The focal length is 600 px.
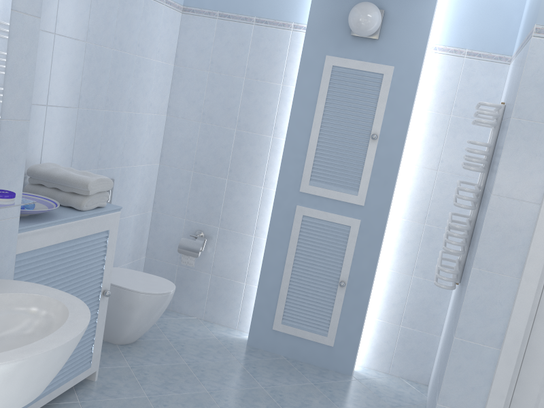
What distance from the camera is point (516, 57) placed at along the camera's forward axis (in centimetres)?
309

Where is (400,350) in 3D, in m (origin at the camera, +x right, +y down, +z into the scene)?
(0.81, 0.93, 3.80)

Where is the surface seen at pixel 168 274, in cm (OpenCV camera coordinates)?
(-73, 49, 421)

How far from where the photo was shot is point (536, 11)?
2581 millimetres

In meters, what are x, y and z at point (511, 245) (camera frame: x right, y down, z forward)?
(1.04, 0.18, 2.60)

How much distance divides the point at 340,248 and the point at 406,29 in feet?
4.30

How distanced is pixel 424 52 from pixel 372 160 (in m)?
0.66

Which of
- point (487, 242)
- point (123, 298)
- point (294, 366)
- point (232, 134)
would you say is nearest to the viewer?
point (487, 242)

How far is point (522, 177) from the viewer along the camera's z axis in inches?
101

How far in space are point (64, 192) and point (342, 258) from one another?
1689 millimetres

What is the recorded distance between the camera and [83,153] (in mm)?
3262

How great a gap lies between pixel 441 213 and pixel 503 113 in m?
0.81

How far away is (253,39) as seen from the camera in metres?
3.87

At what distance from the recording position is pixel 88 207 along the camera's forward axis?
270 centimetres

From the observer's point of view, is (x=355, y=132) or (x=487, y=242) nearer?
(x=487, y=242)

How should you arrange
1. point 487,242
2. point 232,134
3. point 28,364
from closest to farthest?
point 28,364
point 487,242
point 232,134

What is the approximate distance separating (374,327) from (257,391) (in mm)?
951

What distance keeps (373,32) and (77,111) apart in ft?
5.38

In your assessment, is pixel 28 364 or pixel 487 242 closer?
pixel 28 364

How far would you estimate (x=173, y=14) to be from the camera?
12.7ft

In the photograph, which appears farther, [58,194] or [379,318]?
[379,318]

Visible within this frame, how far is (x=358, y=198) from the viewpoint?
357 cm

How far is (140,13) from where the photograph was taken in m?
3.50
